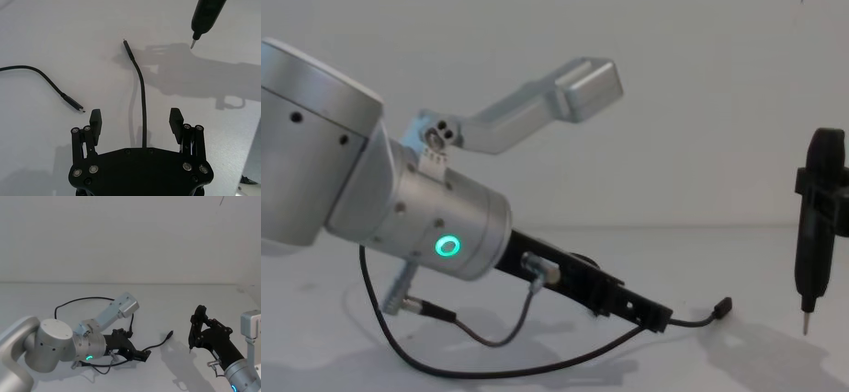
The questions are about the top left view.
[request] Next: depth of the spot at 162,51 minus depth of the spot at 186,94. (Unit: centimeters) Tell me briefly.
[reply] About 3.8 centimeters.
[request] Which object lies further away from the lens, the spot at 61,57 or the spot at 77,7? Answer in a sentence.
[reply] My answer is the spot at 77,7.
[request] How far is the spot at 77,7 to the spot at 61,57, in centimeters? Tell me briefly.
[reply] roughly 13.5 centimeters
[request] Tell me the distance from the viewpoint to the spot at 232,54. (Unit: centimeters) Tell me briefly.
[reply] Close to 30.5 centimeters.
